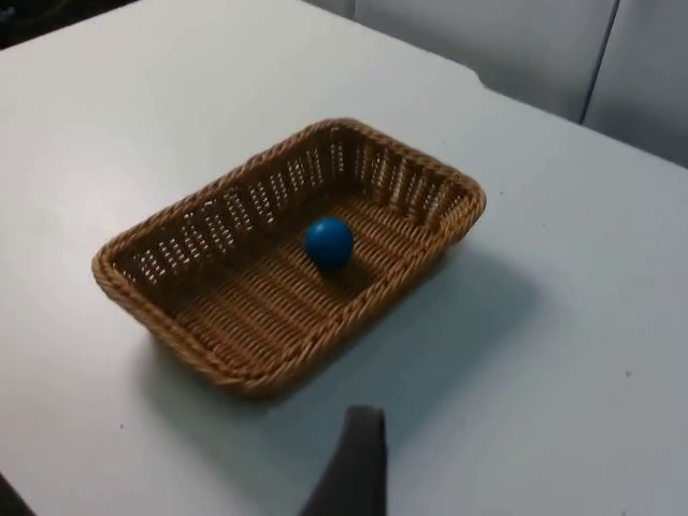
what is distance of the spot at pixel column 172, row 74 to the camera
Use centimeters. 83.8
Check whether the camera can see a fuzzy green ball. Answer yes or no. No
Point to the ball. column 330, row 242
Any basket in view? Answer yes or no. Yes
